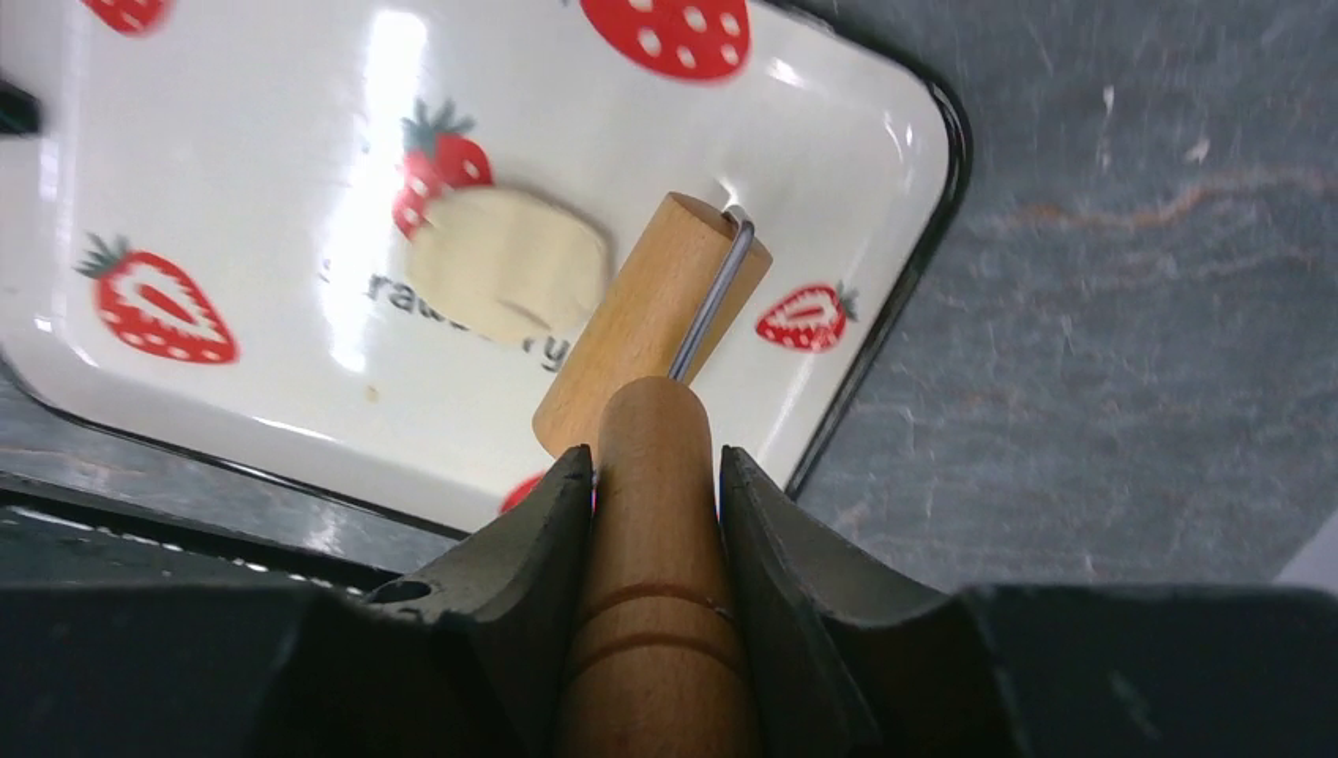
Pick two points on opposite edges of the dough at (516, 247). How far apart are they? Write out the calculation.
Real size ≈ 6.4 cm
Edge pixels: (477, 331), (539, 200)
Apparent size = √((539 − 477)² + (331 − 200)²) = 145 px
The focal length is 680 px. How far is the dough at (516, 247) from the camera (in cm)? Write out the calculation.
Depth = focal length × real size / apparent size = 680 × 6.4 / 145 = 30.0 cm
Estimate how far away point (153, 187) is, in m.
0.27
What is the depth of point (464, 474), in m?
0.33
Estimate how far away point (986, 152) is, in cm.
27.9
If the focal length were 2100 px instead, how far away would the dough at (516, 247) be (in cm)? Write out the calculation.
Depth = focal length × real size / apparent size = 2100 × 6.4 / 145 = 92.7 cm
